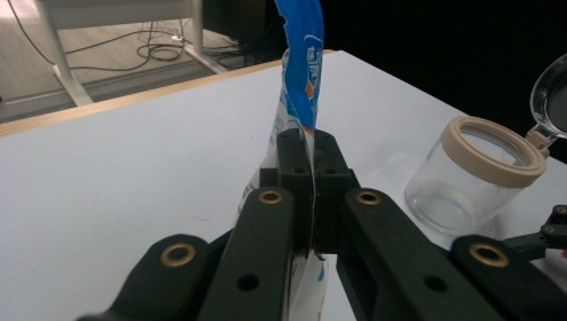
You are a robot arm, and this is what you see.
From one end to the other, the cup at (483, 163) is roughly 0.113 m.
From where the picture was taken, the cup at (483, 163) is about 0.229 m away.
